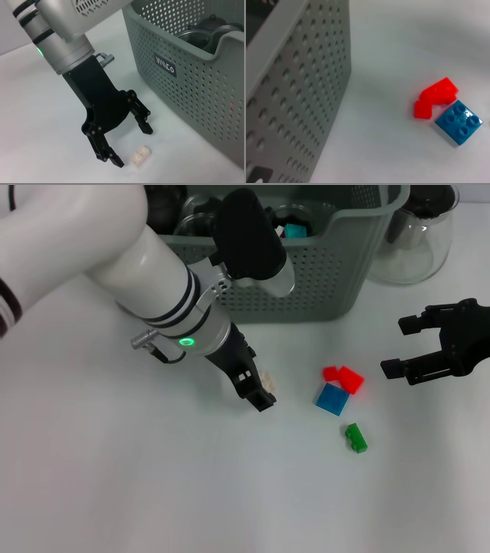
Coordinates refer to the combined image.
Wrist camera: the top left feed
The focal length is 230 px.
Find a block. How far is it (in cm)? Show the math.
Position in the image: (140, 155)
Endpoints: (133, 162), (148, 148)
Apparent span = √((148 − 133)² + (162 − 148)²) = 21 px
Physical span ≈ 3.0 cm
Distance from the camera = focal length × physical span / apparent span = 230 × 3.0 / 21 = 32.9 cm
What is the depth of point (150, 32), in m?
0.33
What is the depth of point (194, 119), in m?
0.33
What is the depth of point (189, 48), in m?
0.25
